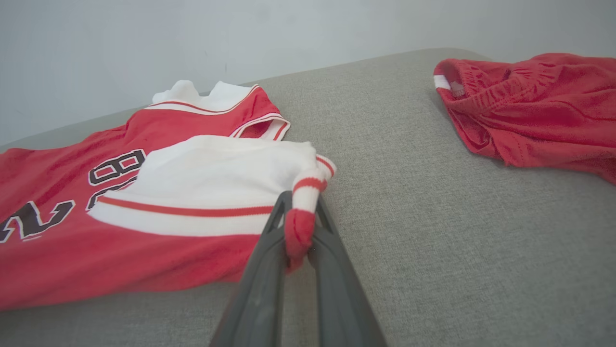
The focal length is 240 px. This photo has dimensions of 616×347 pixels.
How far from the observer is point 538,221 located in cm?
14.5

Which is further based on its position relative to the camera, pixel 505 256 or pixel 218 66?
pixel 218 66

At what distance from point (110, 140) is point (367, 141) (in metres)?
0.278

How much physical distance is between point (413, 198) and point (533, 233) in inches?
2.86

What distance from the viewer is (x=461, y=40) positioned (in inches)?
21.80

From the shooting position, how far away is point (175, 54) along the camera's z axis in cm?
54.1

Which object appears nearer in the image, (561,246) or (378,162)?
(561,246)

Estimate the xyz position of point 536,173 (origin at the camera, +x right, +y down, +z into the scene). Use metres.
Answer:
(0.168, -0.014, 0.168)

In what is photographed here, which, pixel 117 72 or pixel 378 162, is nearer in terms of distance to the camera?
pixel 378 162

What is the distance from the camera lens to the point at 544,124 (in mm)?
166

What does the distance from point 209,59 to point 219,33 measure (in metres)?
0.062

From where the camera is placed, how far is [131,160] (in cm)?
22.3

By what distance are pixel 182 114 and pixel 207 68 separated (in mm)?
397

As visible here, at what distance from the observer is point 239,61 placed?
0.563 meters

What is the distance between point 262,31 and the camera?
1.728 ft

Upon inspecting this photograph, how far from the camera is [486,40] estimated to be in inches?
21.84

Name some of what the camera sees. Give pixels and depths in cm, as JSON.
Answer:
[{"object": "garment", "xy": [192, 178], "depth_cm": 14.6}]

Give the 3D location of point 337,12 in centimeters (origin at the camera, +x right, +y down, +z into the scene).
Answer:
(6.4, -39.5, 51.1)
